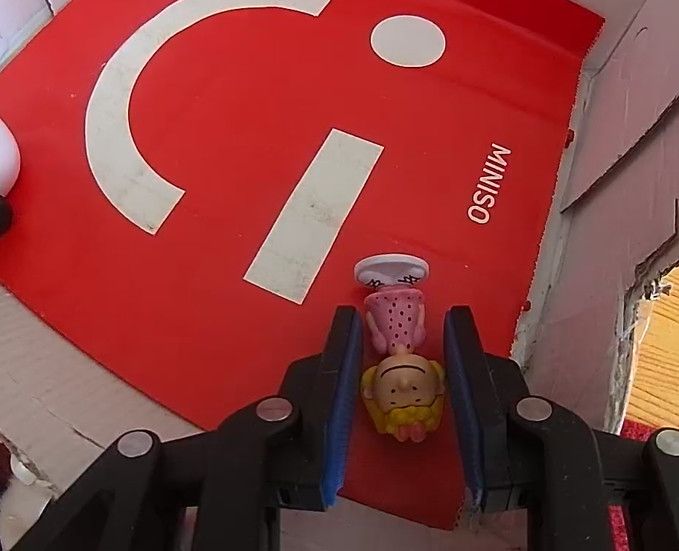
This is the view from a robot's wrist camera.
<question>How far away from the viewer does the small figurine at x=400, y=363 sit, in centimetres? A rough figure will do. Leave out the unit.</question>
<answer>11</answer>
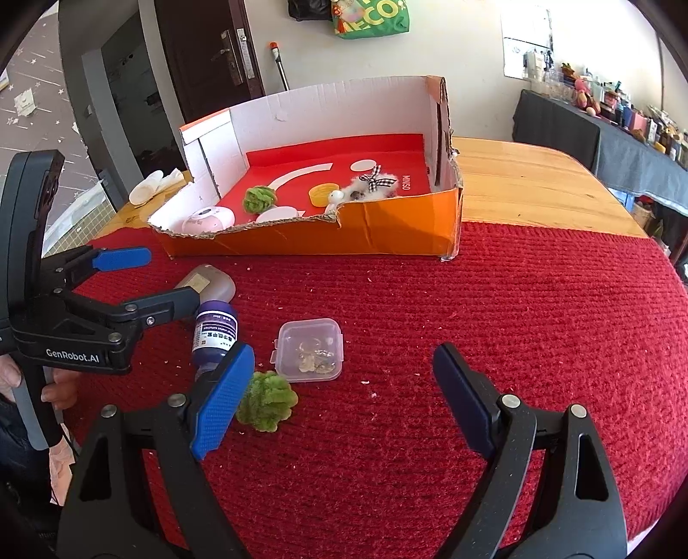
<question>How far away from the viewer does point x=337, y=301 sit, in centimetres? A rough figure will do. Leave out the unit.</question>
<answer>16</answer>
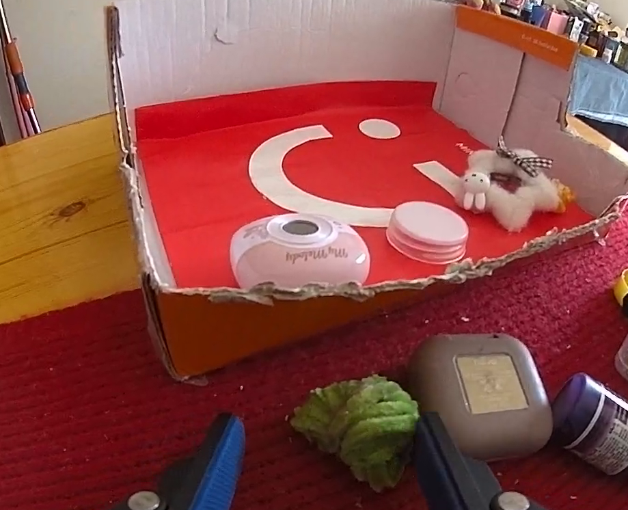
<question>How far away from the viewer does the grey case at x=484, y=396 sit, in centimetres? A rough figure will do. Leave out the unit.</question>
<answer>12</answer>
